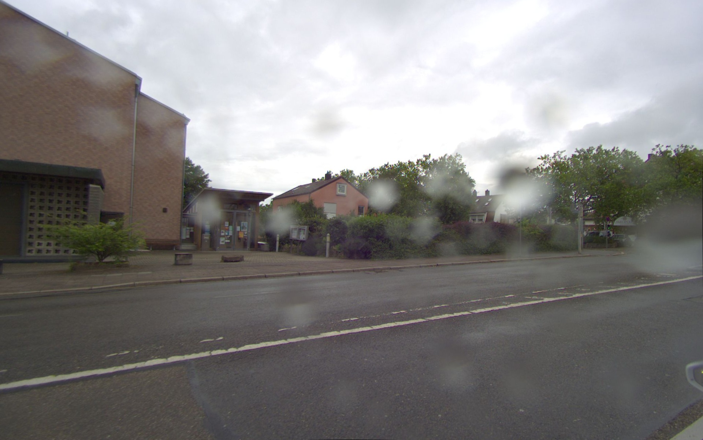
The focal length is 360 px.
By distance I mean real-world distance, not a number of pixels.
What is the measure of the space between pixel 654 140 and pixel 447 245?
36.5 meters

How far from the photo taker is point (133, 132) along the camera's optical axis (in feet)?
74.7

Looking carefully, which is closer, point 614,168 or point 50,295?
point 50,295

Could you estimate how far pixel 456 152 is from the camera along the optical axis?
63617 mm

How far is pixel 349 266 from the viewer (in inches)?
522

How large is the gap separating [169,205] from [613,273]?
24.1 metres

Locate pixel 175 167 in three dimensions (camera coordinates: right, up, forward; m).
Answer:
(-11.95, 3.56, 24.18)

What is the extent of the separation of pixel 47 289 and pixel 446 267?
38.0ft

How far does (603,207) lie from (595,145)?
7.91 m

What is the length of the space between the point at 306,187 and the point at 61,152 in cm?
3120

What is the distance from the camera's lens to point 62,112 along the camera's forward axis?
62.1 ft

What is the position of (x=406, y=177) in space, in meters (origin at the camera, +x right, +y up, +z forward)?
(9.21, 7.50, 62.75)

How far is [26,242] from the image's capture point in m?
15.5

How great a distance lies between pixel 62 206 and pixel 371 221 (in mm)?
13930

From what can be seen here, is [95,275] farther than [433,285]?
Yes

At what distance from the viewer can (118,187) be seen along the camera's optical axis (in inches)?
799

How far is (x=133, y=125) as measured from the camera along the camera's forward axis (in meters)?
22.8

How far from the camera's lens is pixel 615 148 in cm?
4532

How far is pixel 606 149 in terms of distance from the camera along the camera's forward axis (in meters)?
44.2

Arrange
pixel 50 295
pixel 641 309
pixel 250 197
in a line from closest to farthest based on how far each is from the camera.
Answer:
pixel 641 309 → pixel 50 295 → pixel 250 197

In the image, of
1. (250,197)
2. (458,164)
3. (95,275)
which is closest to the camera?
(95,275)

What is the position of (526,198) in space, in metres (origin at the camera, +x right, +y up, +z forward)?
(21.71, 2.87, 45.33)

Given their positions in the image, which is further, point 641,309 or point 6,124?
point 6,124
